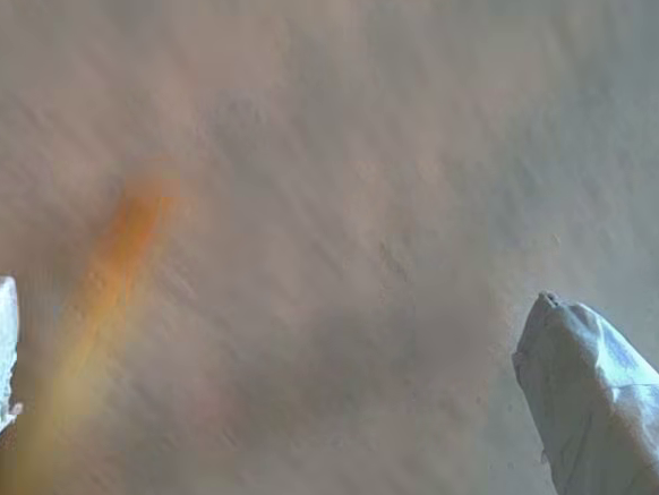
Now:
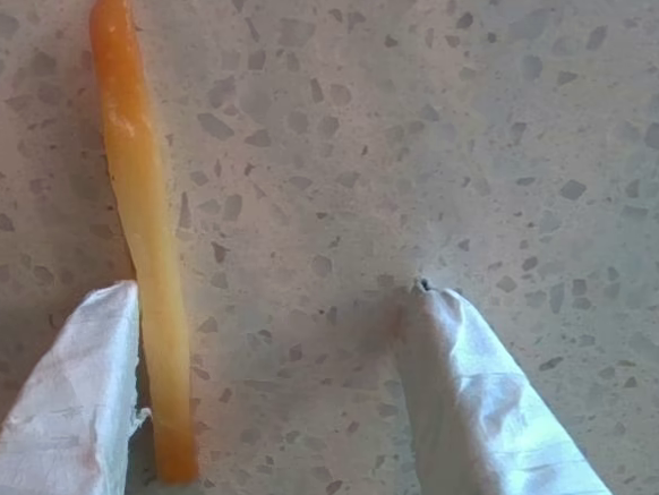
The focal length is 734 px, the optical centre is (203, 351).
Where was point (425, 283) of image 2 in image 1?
moved
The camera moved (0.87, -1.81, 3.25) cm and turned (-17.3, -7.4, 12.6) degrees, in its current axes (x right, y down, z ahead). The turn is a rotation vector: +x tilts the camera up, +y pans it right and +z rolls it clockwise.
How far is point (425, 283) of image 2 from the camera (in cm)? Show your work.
Match in image 1: it moved, so can't triangulate
Depth ≈ 12.7 cm
